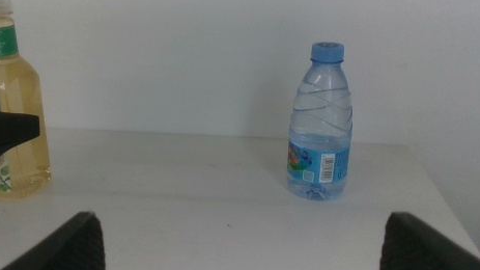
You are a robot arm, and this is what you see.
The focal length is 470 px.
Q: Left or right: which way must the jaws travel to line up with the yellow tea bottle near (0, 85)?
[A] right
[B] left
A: [B] left
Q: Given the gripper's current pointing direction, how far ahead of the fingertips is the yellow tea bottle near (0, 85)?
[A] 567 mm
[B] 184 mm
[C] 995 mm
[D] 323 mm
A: [D] 323 mm
